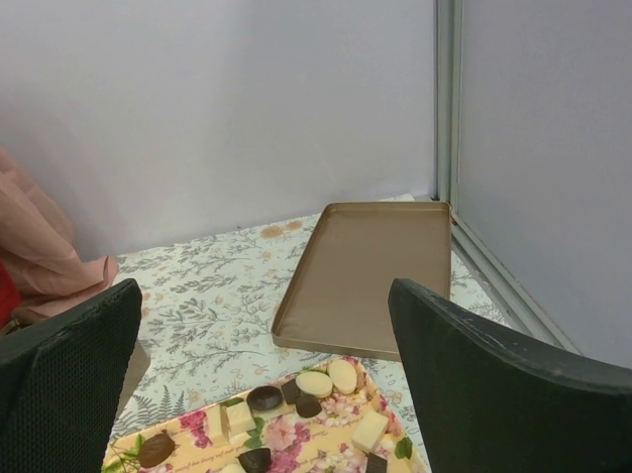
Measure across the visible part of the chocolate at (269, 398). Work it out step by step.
Physical size ≈ 3.6 cm
Edge pixels: (246, 398), (282, 398)
Size in pixels = 282 − 246 = 36 px
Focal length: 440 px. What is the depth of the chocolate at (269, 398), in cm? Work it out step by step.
Depth = focal length × physical size ÷ size in pixels = 440 × 3.6 ÷ 36 = 44.0 cm
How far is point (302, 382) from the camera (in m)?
0.456
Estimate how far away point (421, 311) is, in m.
0.120
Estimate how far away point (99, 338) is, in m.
0.112
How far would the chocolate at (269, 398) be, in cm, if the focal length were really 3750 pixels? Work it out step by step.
Depth = focal length × physical size ÷ size in pixels = 3750 × 3.6 ÷ 36 = 375.0 cm
